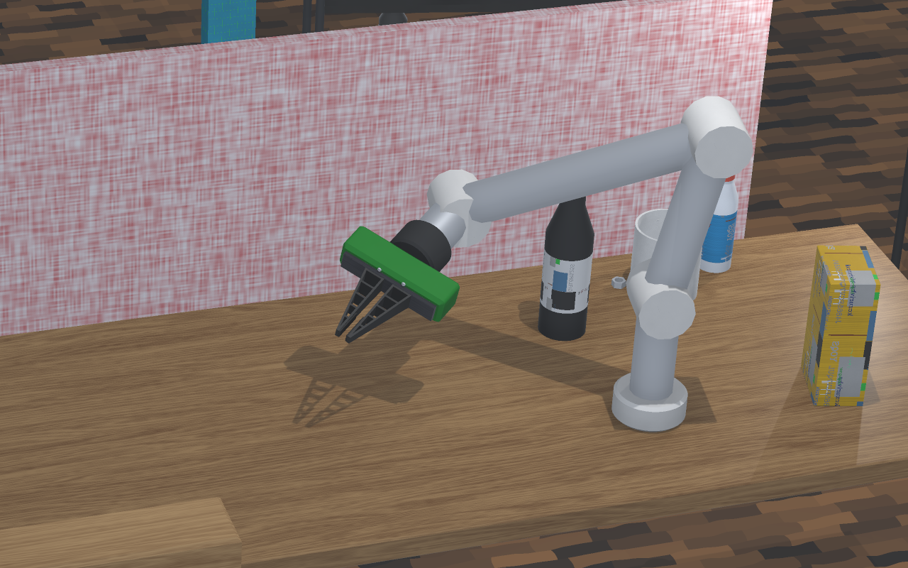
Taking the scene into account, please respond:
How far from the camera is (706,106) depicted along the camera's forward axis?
3.544 meters

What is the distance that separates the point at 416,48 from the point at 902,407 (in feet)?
2.844

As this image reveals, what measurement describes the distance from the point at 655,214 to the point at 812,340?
0.305m

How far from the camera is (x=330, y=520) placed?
3.507 meters

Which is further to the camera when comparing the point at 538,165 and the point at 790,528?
the point at 790,528

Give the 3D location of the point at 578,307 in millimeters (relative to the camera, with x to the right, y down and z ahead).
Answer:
(154, 28, 3843)

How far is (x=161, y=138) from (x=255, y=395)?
0.551m

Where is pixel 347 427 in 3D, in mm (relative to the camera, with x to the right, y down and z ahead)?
(-126, 168, 3671)

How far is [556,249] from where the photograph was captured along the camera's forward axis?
380.2cm

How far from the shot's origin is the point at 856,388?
375.9cm

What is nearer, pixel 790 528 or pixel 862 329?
pixel 862 329

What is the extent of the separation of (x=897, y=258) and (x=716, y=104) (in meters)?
1.716

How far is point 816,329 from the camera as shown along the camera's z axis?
3.753m

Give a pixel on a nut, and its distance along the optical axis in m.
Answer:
(618, 282), 3.975 m

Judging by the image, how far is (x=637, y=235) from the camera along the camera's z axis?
154.47 inches

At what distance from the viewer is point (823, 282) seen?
3.716 metres

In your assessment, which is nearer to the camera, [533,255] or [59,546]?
[59,546]

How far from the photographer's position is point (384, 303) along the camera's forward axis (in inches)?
143.85
